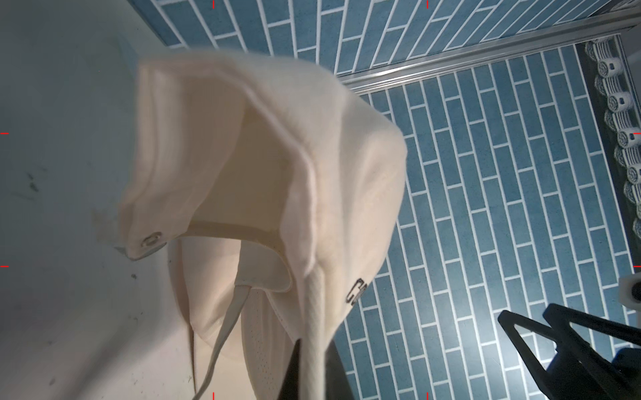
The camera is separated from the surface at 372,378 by 20in.
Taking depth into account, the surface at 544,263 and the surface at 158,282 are 29in apart.
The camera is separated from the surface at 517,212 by 20in.
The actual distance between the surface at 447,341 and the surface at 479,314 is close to 4in.
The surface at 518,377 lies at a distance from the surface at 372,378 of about 13in.
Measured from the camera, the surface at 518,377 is 20in away.
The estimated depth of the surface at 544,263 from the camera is 20in.
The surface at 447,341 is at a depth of 20in.
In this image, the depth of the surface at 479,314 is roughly 20in.
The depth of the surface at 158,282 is 7in.
